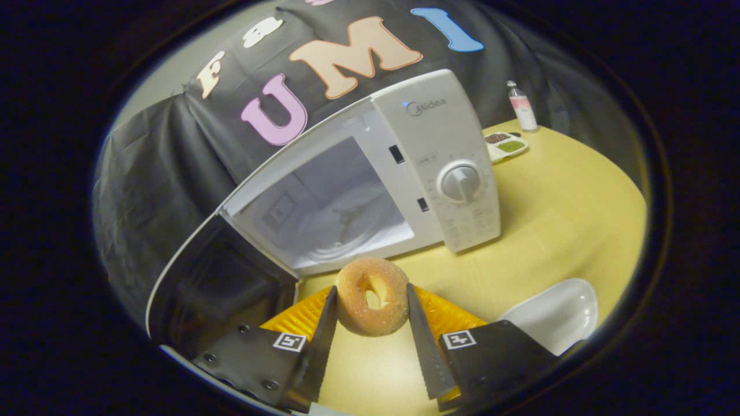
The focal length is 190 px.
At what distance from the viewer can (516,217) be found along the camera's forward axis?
232mm

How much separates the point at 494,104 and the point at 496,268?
632 mm

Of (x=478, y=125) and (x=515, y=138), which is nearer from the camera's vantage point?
(x=478, y=125)

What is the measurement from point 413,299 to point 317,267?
266 mm

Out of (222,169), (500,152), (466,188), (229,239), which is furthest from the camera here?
(222,169)

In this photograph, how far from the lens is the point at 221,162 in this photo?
561 mm

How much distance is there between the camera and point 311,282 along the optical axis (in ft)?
1.145

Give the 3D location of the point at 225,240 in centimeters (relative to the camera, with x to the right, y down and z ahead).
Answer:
(-26.8, 5.9, 26.1)

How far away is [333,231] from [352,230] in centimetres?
4.8

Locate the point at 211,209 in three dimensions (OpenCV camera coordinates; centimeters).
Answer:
(-79.4, -1.5, 66.9)

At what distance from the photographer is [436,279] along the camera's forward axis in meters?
0.234

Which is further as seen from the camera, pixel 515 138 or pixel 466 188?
pixel 515 138

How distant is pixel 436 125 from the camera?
140 millimetres

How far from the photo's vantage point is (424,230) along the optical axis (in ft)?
0.842

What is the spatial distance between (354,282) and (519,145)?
0.523 meters

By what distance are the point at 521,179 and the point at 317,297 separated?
15.99 inches

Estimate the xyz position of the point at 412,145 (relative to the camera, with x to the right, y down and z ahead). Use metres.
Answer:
(0.038, -0.068, 0.156)

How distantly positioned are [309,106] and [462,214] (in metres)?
0.560

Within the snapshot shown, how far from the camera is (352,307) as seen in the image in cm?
11.5

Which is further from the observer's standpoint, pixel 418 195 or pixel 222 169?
pixel 222 169

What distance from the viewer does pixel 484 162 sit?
15.4 centimetres

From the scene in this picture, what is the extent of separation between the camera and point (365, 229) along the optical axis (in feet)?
1.089

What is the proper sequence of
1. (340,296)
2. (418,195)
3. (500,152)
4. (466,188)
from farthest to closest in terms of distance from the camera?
(500,152) > (418,195) > (466,188) > (340,296)
